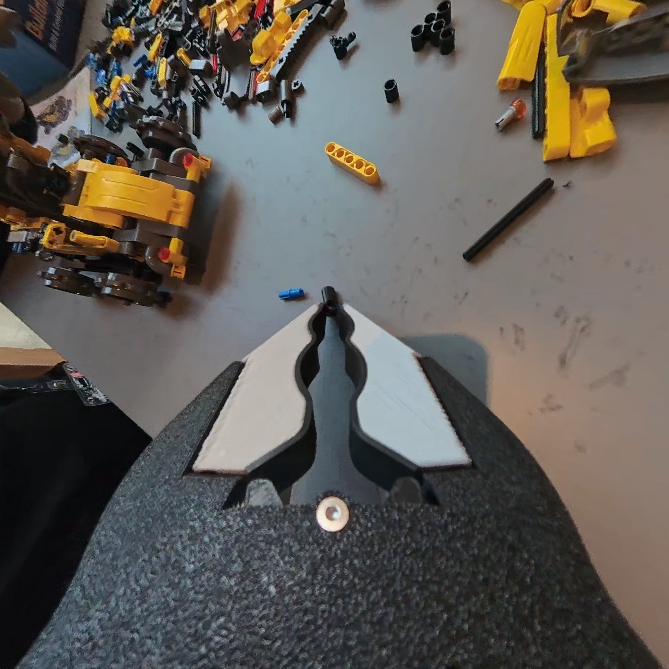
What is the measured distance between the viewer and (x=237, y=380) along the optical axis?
0.286ft

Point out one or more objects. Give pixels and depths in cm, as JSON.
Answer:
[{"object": "small blue pin", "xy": [291, 294], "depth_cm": 16.7}, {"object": "small black pin", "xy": [328, 295], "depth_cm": 15.5}, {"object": "black axle", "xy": [507, 221], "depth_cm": 12.8}, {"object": "yellow beam", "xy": [351, 163], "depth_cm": 16.0}, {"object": "vehicle model", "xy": [119, 206], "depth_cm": 17.2}]

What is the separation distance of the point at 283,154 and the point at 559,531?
0.225 m

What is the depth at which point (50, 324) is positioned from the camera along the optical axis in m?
0.273

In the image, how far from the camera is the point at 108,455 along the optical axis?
28.3 cm

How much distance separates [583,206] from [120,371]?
12.16 inches

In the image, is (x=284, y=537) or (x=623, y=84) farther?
(x=623, y=84)

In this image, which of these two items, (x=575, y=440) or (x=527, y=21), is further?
(x=527, y=21)

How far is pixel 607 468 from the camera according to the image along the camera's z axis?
106 millimetres

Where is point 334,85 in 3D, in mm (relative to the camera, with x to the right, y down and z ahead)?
(0, -162, 183)

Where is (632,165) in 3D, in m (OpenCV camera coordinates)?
(0.124, -0.070, 0.117)

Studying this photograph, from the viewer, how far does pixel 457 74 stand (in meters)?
0.152

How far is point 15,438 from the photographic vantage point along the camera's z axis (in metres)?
0.239

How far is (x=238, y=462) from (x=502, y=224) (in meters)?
0.142

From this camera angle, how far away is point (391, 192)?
157 millimetres

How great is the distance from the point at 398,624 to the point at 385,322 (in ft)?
0.392

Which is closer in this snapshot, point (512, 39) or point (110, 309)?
point (512, 39)

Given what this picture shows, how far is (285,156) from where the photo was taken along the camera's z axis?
190mm
